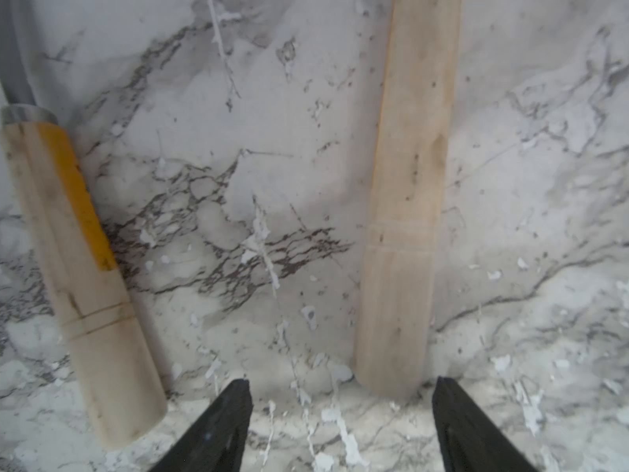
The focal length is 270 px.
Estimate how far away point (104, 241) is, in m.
0.12
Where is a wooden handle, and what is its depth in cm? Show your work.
Location: (110, 356)
Edges: (30, 122), (138, 437)
Span in pixels = √((138 − 30)² + (437 − 122)²) = 333 px
Actual span ≈ 12.7 cm
Distance = focal length × actual span ÷ span in pixels = 270 × 12.7 ÷ 333 = 10.3 cm
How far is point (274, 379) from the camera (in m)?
0.12
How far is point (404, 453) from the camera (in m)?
0.11
